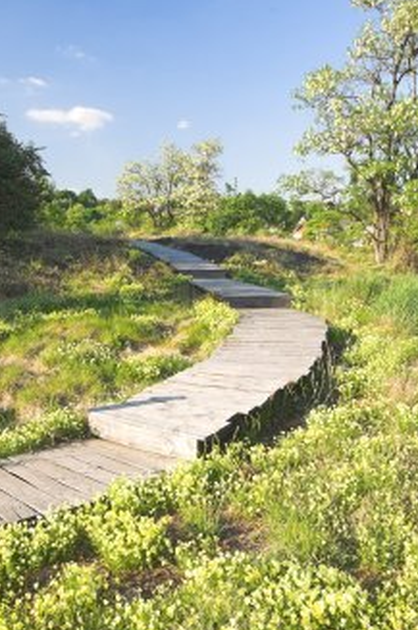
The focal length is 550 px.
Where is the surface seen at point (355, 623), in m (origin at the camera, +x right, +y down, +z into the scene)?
(0.87, 1.82, 3.07)

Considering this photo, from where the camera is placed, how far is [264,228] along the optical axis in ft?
162

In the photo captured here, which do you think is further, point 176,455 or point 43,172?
point 43,172

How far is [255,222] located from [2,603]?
41135mm

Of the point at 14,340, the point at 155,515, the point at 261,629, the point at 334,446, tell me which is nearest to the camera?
the point at 261,629

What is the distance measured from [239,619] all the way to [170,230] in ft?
137

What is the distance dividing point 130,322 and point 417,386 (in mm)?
6390

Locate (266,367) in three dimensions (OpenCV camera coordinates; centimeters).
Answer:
(90, 83, 851)

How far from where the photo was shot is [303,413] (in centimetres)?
753

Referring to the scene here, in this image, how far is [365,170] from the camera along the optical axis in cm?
2284

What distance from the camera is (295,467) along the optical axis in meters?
5.59

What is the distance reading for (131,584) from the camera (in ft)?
12.9

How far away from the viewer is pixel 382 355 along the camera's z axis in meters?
9.03

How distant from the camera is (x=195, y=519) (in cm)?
455

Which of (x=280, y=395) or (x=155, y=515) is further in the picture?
(x=280, y=395)

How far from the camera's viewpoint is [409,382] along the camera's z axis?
25.6 ft

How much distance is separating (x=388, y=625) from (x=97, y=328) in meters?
9.38

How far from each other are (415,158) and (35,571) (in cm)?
2334

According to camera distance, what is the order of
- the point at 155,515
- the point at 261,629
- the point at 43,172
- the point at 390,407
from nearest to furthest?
the point at 261,629 < the point at 155,515 < the point at 390,407 < the point at 43,172

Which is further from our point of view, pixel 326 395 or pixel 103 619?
pixel 326 395

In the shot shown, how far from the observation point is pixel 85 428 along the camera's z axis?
7284 millimetres

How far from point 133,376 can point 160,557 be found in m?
5.23

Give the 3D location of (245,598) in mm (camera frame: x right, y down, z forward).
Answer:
(228, 1770, 3273)
